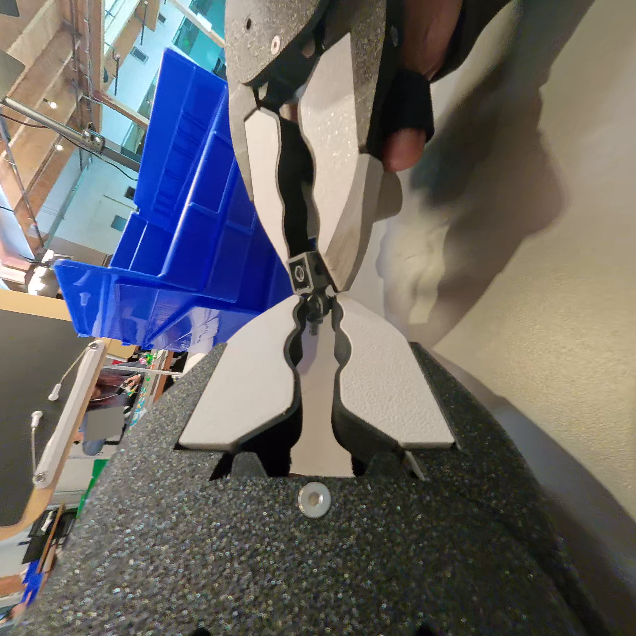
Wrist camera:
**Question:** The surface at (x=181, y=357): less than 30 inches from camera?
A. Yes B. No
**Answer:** B.

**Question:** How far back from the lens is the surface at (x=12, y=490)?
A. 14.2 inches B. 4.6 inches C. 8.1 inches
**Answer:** A.

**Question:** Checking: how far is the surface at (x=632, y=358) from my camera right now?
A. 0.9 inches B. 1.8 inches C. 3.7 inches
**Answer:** C.

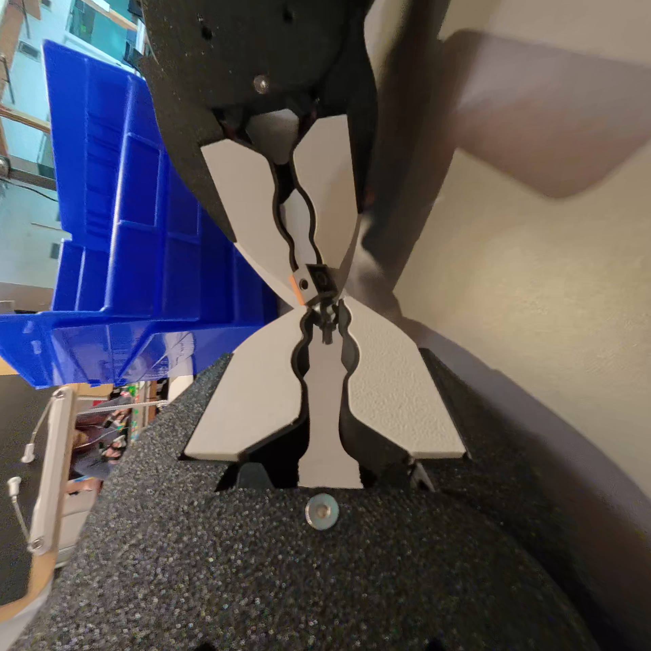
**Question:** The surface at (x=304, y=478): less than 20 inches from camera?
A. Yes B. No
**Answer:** A.

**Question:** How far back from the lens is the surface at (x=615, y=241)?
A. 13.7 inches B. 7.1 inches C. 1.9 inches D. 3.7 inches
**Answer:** D.

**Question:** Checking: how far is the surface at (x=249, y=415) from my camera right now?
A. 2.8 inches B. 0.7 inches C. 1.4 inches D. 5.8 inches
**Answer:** A.

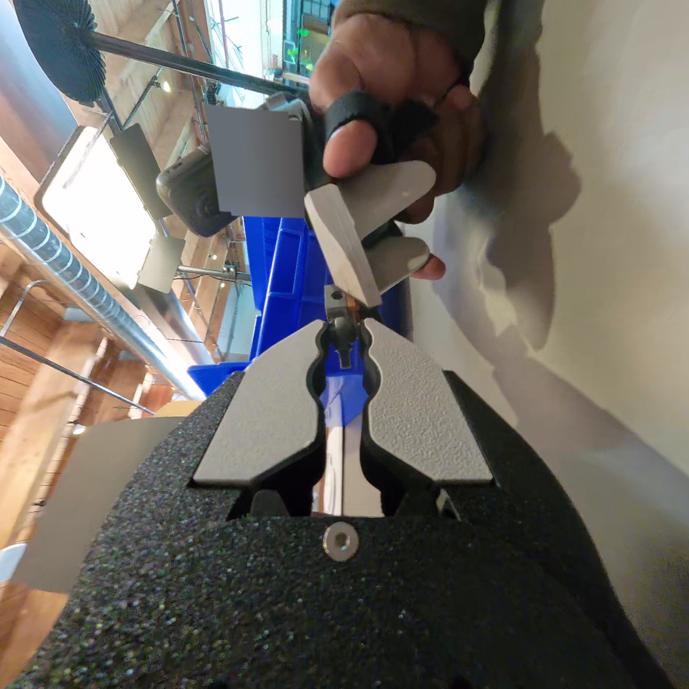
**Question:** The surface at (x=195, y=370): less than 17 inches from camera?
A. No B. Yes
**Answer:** B.

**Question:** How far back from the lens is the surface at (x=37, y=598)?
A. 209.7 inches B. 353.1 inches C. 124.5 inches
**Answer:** C.

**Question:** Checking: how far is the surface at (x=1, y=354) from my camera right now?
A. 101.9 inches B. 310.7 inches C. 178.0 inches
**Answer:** A.

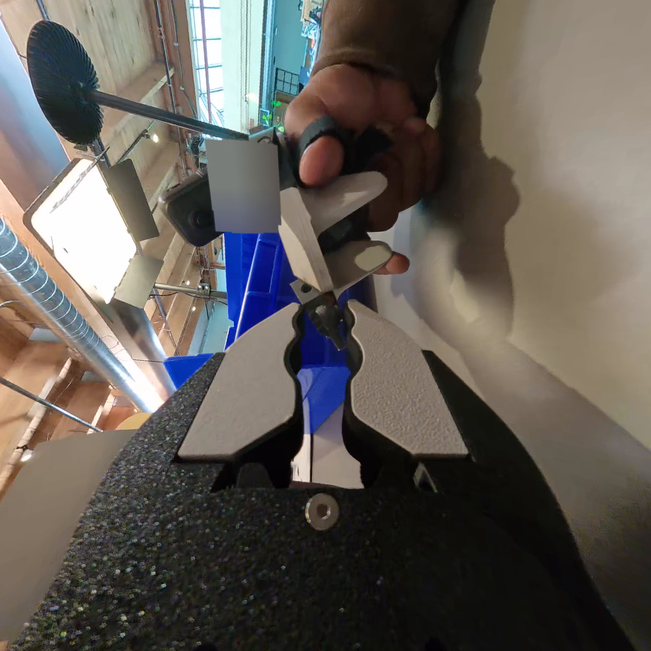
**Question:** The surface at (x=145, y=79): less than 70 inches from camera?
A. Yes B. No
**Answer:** B.

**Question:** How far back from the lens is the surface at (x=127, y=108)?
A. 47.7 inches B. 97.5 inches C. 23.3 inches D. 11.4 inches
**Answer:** A.

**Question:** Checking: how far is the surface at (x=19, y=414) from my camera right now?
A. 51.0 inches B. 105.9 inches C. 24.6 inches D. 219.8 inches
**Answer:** B.

